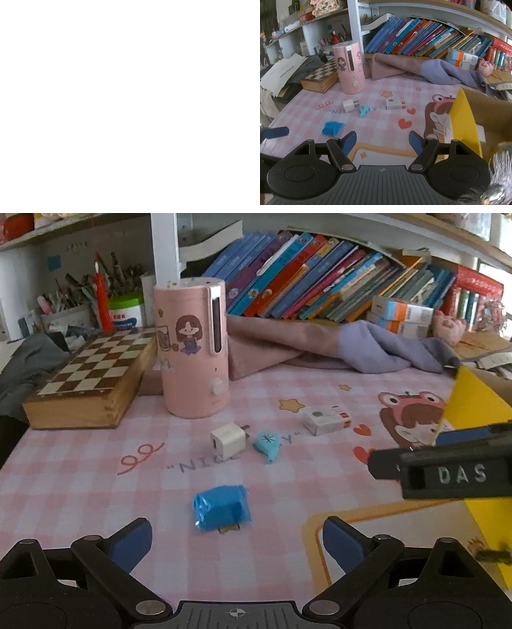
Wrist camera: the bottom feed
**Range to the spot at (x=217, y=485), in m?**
0.282 m from the camera.

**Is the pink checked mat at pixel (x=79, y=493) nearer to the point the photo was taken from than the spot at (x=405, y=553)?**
No.

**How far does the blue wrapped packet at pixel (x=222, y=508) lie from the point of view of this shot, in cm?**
Roughly 23.4 cm from the viewpoint.

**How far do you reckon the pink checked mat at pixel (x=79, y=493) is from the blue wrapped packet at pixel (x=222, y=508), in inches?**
Roughly 6.2 in.

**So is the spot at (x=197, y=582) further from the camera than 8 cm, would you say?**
Yes.

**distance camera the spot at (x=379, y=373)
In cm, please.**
51.3 cm from the camera.

